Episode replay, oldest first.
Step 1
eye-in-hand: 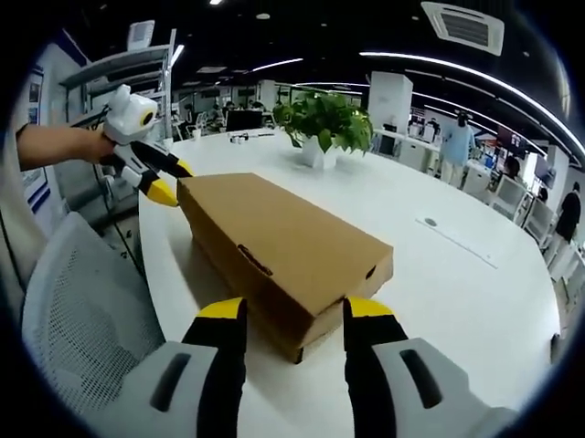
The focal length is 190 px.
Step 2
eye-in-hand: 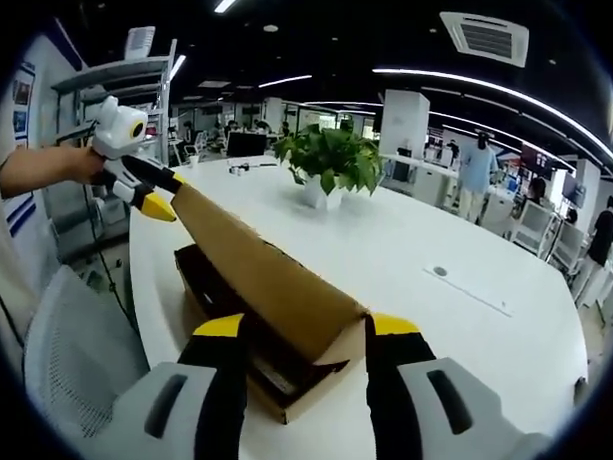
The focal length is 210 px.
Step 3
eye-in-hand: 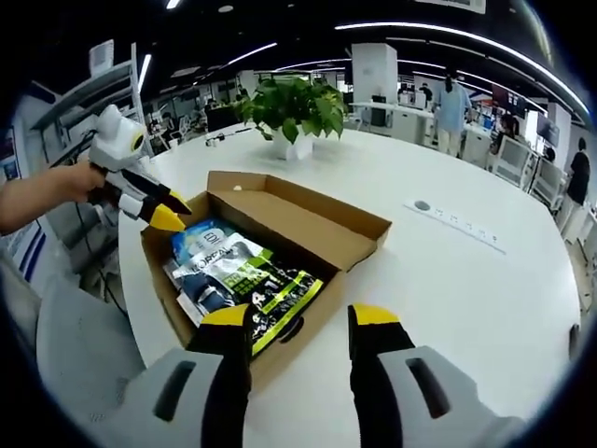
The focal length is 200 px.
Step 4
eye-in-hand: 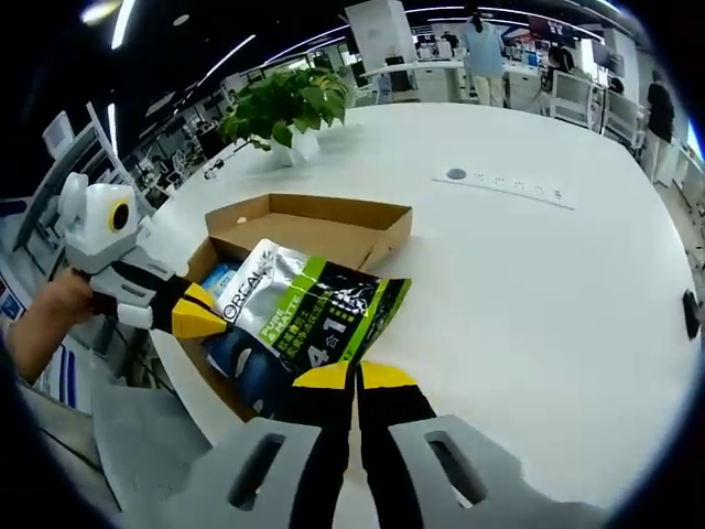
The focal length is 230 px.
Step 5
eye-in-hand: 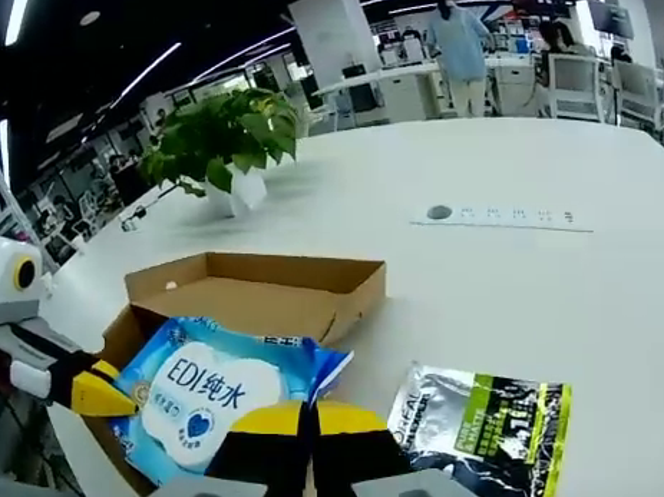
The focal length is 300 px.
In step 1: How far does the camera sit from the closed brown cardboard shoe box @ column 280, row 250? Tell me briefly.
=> About 13.3 cm.
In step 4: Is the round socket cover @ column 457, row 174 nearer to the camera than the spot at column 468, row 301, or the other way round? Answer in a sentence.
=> The spot at column 468, row 301 is the nearer one.
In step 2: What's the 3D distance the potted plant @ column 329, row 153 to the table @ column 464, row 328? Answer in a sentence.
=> That's roughly 57.9 cm.
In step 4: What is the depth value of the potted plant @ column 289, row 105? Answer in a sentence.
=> I'd estimate 47.5 cm.
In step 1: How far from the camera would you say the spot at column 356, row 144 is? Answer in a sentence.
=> The depth is 64.2 cm.
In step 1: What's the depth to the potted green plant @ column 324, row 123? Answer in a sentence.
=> It's roughly 58.0 cm from the lens.
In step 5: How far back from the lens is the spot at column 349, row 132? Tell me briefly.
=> 100.5 cm from the camera.
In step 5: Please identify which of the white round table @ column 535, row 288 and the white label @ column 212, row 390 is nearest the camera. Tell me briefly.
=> the white label
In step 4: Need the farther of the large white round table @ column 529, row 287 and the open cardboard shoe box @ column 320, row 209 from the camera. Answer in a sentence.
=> The open cardboard shoe box is further away.
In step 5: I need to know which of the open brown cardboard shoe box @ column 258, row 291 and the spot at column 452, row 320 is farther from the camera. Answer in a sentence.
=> The farther one is the open brown cardboard shoe box @ column 258, row 291.
